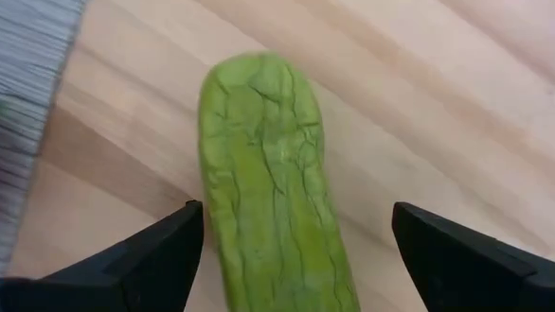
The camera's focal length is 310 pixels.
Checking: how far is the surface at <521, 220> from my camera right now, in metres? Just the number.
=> 0.118
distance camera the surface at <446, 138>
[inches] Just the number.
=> 4.6
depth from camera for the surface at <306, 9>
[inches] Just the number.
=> 4.6
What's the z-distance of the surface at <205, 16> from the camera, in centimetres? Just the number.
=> 11.7
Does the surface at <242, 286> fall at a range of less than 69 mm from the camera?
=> No
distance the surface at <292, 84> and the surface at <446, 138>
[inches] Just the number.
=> 2.5
